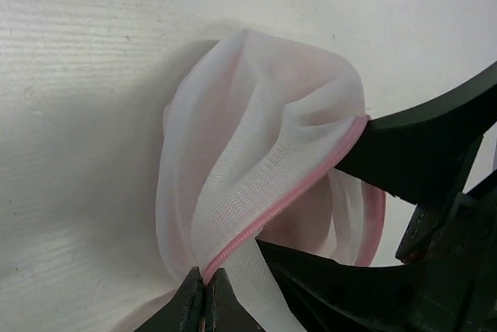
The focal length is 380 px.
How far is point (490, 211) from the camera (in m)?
0.123
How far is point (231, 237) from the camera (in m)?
0.128
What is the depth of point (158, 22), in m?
0.197
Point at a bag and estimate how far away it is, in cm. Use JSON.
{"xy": [233, 174], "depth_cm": 14.9}
